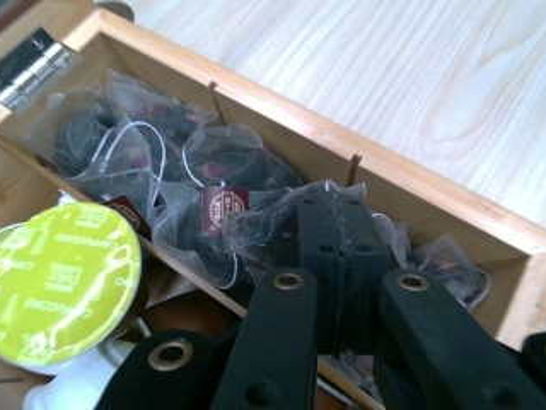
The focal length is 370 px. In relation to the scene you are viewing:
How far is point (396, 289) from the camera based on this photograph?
70mm

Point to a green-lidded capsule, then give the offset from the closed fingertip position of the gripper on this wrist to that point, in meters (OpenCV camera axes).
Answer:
(45,282), offset (-0.090, 0.017, 0.010)

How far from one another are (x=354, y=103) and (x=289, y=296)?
200mm

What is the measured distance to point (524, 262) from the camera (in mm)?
120

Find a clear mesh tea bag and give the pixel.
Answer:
(265,228)

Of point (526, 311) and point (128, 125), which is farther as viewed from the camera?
point (128, 125)

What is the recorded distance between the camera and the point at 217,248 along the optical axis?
143 millimetres

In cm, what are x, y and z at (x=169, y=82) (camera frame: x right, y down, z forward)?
(-5.0, -5.9, 18.2)

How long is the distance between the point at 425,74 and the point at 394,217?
14.5 centimetres

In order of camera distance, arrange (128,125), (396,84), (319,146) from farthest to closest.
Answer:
(396,84)
(128,125)
(319,146)

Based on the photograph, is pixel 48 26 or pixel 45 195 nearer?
pixel 48 26

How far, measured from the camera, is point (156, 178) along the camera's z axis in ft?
0.54

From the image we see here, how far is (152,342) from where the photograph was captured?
0.203ft

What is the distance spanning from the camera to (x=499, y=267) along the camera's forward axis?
13.3 cm

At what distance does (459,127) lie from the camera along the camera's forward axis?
0.746 ft

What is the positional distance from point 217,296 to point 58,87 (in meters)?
0.13

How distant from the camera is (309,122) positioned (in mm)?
149

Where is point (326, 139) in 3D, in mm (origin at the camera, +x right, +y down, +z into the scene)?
(21, -26, 145)

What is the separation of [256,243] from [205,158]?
0.05 meters
